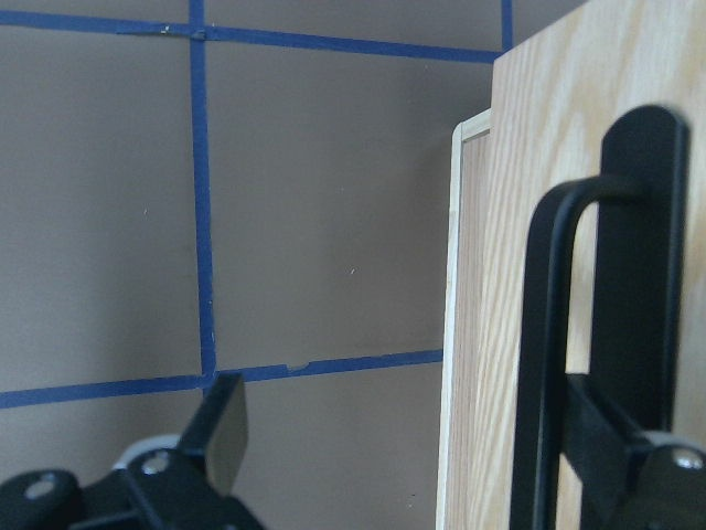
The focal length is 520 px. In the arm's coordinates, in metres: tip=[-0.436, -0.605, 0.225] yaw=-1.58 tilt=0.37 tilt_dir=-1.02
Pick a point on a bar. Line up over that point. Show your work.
Bar: at (541, 388)
Going straight down, the gripper lands at: (290, 314)
Error right in the picture ≈ 0.028 m
Error up in the picture ≈ 0.006 m, ignoring height (the point only appears below the landing spot because of the viewpoint)
Picture right, in the arm's axes = (cos(yaw), sin(yaw)) = (cos(-1.58), sin(-1.58)) = (-0.009, -1.000)
Picture up, in the arm's axes = (-sin(yaw), cos(yaw)) = (1.000, -0.009)
Move = error right × picture right + error up × picture up = 0.028 × (-0.009, -1.000) + 0.006 × (1.000, -0.009) = (0.006, -0.028) m
Goal = tip + move = (-0.436, -0.605) + (0.006, -0.028) = (-0.430, -0.633) m
Distance to move = √(0.006² + (-0.028)²) = 0.029 m
Lined up to begin with (within 0.02 m)? 0.029 ≥ 0.02, so no
